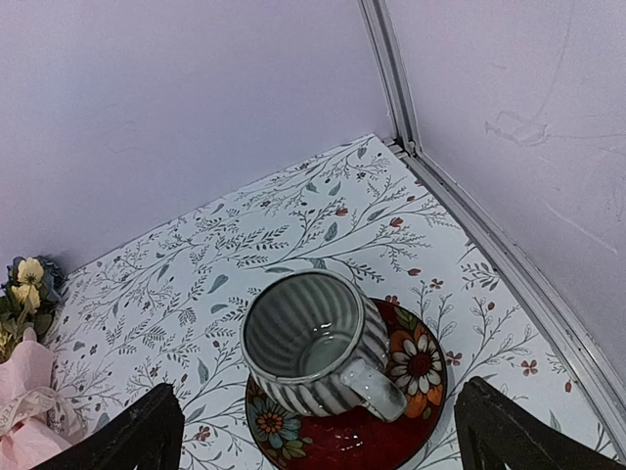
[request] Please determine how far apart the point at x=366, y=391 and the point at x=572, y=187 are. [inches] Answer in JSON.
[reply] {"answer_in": 8.7}
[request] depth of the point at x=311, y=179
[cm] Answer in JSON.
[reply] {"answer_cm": 48.7}
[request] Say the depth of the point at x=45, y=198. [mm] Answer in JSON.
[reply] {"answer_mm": 456}
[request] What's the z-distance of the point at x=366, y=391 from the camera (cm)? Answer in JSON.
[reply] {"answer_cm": 16.6}
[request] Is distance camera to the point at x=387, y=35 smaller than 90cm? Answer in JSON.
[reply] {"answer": true}
